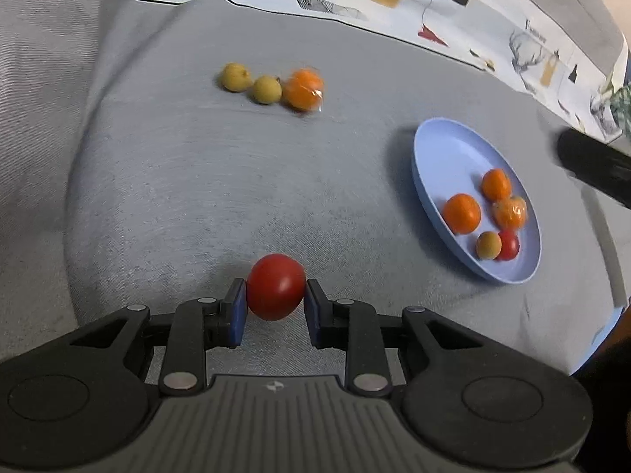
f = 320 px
<question>Which side of the image has the orange at (461, 213) in it, left or right?</question>
<answer>right</answer>
<question>Suppose the image is rotated so its right edge becomes the top edge. Would the orange at (461, 213) be below or above the tomato at (277, 278)?</question>
<answer>above</answer>
<question>Would a student be correct in claiming the camera is closer to the orange at (461, 213) than to the tomato at (277, 278)?</question>
<answer>no</answer>
<question>To move the blue plate at (451, 158) to the centre of the picture, should it be slid right or left?</question>
<answer>left</answer>
